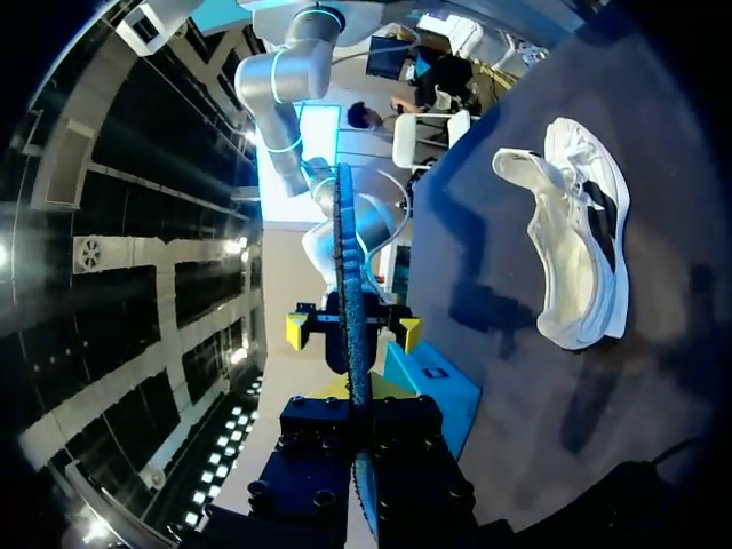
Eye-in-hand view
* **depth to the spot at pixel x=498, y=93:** 127 cm
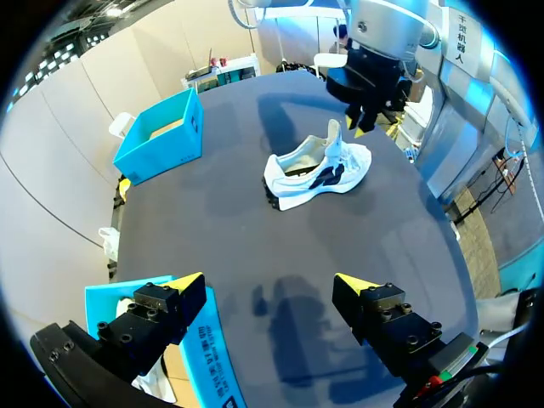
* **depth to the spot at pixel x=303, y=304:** 30 cm
